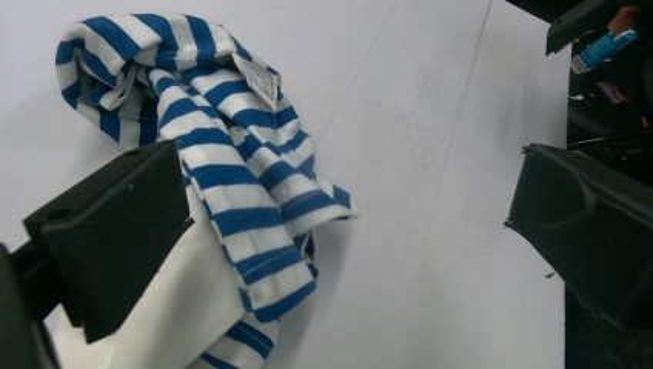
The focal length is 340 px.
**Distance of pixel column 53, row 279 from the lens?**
56 mm

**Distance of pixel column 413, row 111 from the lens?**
270 mm

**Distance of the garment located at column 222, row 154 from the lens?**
133 mm

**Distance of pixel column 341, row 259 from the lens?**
198 mm

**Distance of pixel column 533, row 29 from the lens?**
376 mm

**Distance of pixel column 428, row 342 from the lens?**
190 mm

